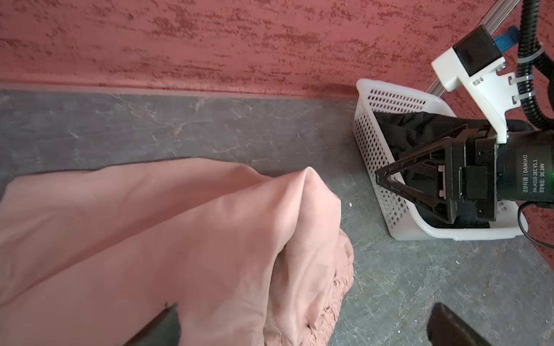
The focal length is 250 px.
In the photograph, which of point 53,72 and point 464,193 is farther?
point 53,72

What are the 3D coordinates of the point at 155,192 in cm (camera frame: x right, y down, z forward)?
(-16.0, 2.5, 36.0)

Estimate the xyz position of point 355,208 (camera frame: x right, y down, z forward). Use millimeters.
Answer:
(151, 63, 464)

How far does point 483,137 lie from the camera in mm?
188

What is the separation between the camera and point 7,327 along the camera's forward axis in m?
0.259

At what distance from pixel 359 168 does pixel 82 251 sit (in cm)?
46.5

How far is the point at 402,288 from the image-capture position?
1.288ft

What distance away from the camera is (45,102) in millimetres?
431

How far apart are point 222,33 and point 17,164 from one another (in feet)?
1.144

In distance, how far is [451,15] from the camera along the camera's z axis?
0.586 metres

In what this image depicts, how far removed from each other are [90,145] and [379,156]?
47.0 centimetres

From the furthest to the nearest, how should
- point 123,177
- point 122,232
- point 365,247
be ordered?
1. point 365,247
2. point 123,177
3. point 122,232

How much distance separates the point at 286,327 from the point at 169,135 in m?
0.351

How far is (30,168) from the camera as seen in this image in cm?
37.1

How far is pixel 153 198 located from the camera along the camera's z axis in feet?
1.171

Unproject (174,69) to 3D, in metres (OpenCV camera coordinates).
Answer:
(-0.194, -0.187, 0.514)

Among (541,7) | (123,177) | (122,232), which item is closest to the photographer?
(122,232)

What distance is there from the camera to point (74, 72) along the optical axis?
18.65 inches

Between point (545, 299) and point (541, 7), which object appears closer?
point (545, 299)

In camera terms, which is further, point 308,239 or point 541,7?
point 541,7

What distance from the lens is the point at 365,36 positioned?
1.853 feet

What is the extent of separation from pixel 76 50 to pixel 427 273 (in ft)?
2.255

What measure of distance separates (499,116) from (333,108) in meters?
0.451
